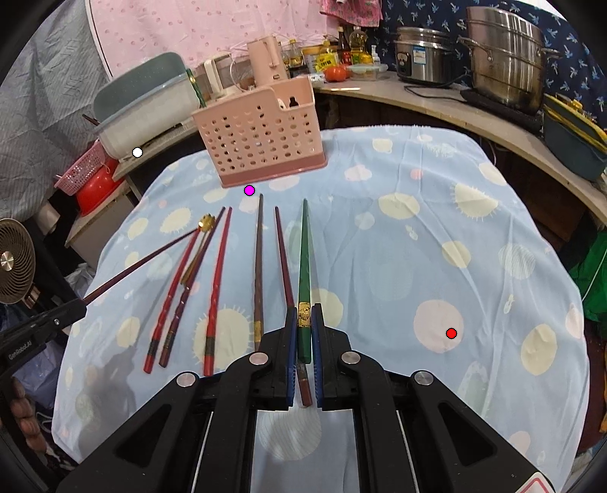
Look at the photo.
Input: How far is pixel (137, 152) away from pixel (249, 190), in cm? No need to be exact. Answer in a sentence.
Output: From pixel (137, 152) to pixel (249, 190) it is 61 cm.
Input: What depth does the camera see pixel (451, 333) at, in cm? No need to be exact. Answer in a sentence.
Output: From where the picture was taken, pixel (451, 333) is about 16 cm away.
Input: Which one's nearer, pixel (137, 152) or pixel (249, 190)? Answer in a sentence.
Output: Out of pixel (137, 152) and pixel (249, 190), closest to the camera is pixel (249, 190).
